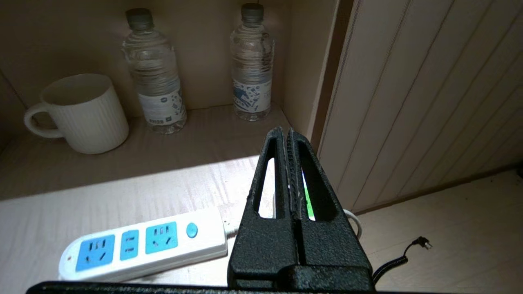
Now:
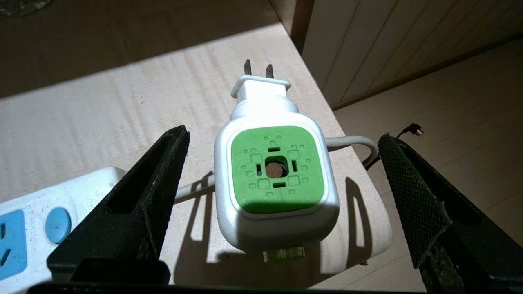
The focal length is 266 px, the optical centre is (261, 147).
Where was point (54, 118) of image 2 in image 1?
[179, 185]
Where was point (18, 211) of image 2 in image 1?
[174, 222]
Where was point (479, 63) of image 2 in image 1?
[477, 188]
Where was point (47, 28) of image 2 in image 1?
[178, 141]
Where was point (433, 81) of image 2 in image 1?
[436, 200]
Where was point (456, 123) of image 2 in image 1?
[463, 240]
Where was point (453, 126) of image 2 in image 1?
[461, 243]
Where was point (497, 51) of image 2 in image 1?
[492, 179]
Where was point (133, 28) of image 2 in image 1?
[222, 144]
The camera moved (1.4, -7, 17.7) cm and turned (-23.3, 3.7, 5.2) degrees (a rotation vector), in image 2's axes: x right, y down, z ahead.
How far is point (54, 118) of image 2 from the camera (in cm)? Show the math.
In image 1: (179, 185)
Lens distortion: small
Without the rotation = (179, 185) rotated by (23.3, -3.7, -5.2) degrees = (157, 83)
Disparity in x = 157 - 54 = 103 px
Pixels from centre = 157 - 261 = -104 px
Depth = (focal length * move right - pixels from centre * move ahead) / disparity = (266 * 1.4 - (-104) * 17.7) / 103 = (372.4 - (-1840.8)) / 103 = 2213.2 / 103 = 21.5 cm
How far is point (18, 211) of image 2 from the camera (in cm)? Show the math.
In image 1: (174, 222)
Lens distortion: small
Without the rotation = (174, 222) rotated by (23.3, -3.7, -5.2) degrees = (160, 121)
Disparity in x = 160 - 18 = 142 px
Pixels from centre = 160 - 261 = -101 px
Depth = (focal length * move right - pixels from centre * move ahead) / disparity = (266 * 1.4 - (-101) * 17.7) / 142 = (372.4 - (-1787.7)) / 142 = 2160.1 / 142 = 15.2 cm
